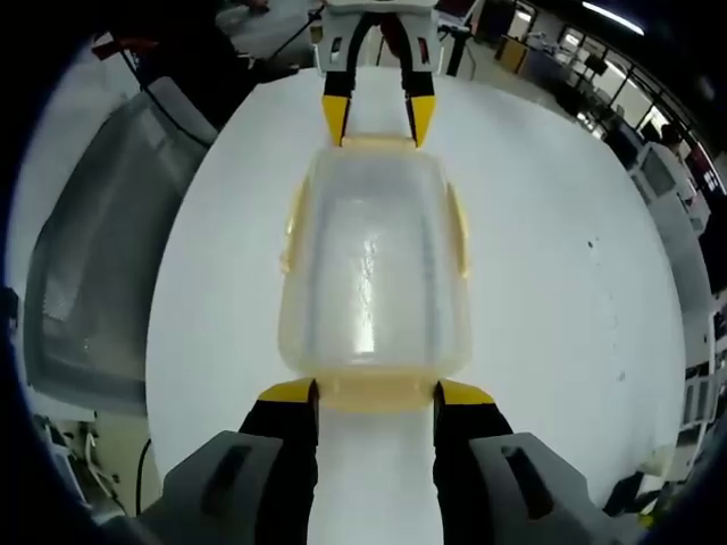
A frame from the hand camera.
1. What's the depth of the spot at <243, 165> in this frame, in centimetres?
26.1 centimetres.
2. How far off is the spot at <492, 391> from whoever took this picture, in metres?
0.178 metres.
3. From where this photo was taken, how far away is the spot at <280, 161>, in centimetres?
26.3 centimetres.
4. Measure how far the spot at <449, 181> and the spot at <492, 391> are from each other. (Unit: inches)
9.2 inches.
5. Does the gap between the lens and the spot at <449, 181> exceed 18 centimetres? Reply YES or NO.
YES.
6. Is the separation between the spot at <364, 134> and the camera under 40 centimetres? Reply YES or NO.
YES.
